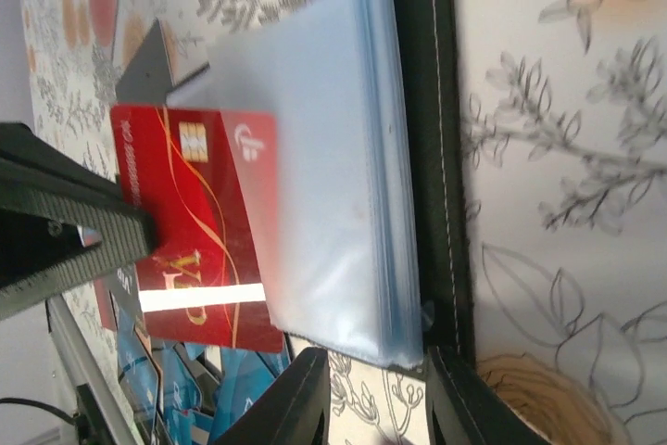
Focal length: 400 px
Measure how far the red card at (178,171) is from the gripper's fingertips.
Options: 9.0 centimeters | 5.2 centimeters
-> 9.0 centimeters
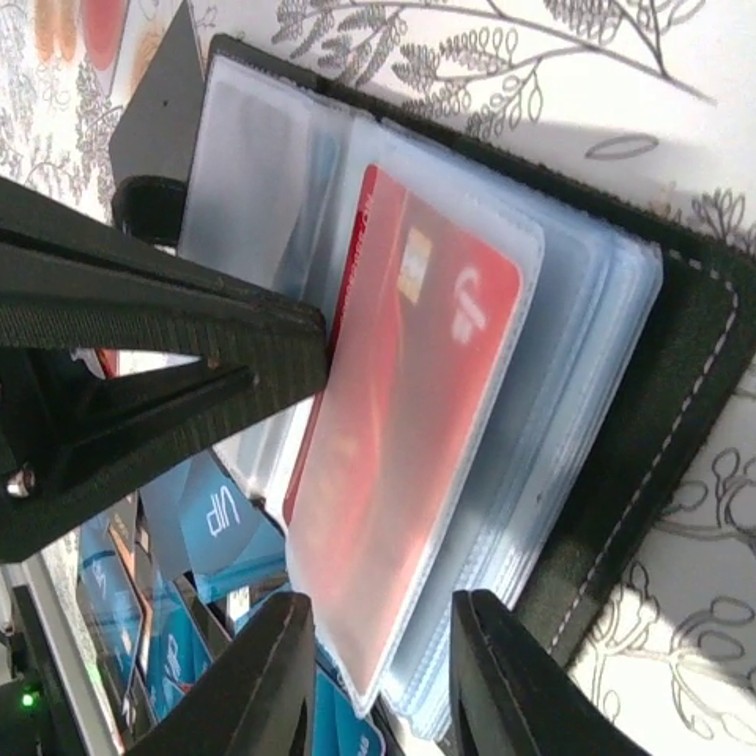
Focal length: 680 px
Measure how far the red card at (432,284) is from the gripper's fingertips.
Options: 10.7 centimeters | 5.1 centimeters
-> 5.1 centimeters
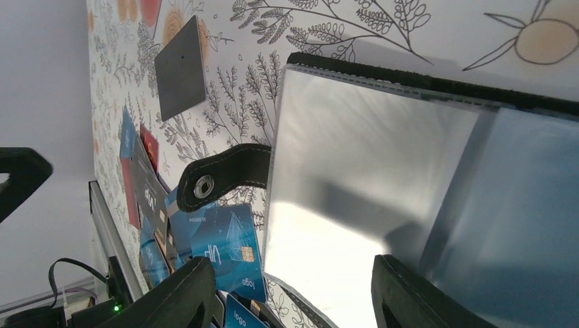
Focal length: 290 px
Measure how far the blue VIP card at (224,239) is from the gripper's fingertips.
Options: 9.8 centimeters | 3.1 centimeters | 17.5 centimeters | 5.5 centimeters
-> 9.8 centimeters
